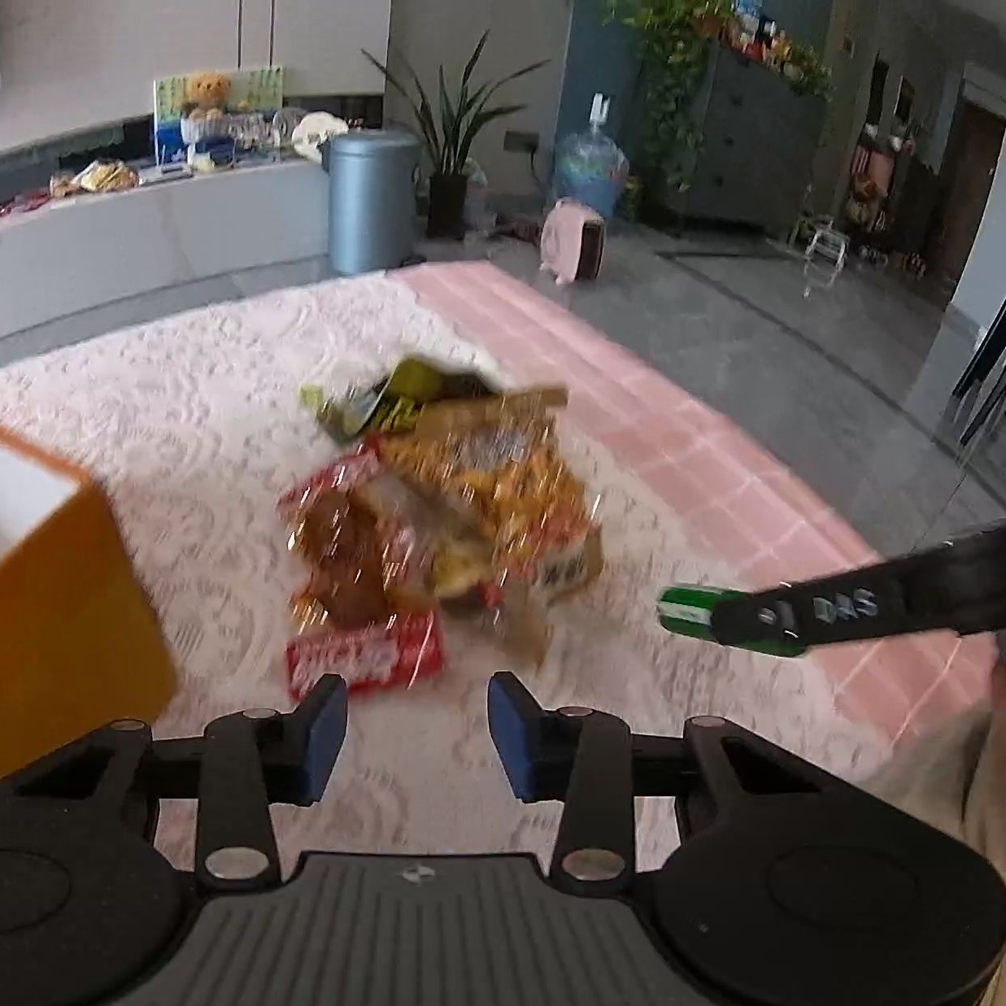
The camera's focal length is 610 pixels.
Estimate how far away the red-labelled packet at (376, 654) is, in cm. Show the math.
True size ~ 6.7 cm
Edges: (285, 666), (442, 646)
Size in pixels = sqrt((442 - 285)**2 + (666 - 646)**2) = 158 px
Depth = focal length * true size / size in pixels = 610 * 6.7 / 158 = 25.9 cm
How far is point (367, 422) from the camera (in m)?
0.295
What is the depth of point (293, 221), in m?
1.514
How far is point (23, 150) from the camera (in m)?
1.193
